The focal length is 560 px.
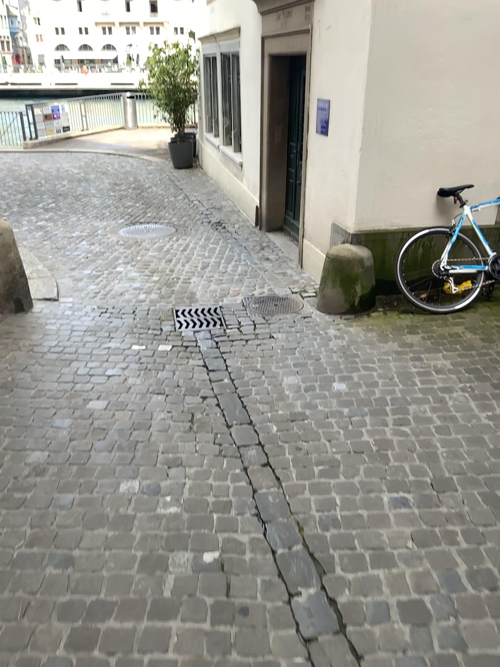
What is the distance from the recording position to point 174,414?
2.96 meters

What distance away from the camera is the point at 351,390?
315 cm

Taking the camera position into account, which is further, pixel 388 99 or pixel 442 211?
pixel 442 211

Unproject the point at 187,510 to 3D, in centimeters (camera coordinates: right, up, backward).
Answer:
(-25, -74, -223)

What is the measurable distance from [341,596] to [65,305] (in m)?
3.42

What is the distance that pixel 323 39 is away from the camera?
4.44 meters

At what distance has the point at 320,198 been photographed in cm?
491

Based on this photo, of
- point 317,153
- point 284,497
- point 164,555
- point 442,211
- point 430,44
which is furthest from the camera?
point 317,153

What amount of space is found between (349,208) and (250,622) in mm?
3353

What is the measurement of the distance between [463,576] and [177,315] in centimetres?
299

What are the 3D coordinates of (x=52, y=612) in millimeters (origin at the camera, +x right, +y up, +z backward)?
(-624, -906, -1759)

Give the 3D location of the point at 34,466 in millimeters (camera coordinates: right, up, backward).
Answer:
(-961, -626, -2480)

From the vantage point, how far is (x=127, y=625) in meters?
1.71

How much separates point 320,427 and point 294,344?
1087 millimetres

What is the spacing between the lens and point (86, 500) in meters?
2.27

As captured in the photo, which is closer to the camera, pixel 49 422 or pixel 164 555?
pixel 164 555

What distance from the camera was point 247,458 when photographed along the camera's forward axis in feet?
8.50

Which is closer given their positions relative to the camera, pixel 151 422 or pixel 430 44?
pixel 151 422

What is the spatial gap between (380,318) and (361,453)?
1789mm

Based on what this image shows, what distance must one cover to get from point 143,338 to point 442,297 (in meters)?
2.34

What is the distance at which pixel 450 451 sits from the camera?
2555 mm

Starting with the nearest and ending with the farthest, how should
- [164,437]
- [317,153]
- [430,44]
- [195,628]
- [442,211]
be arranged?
1. [195,628]
2. [164,437]
3. [430,44]
4. [442,211]
5. [317,153]

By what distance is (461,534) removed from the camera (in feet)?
6.74
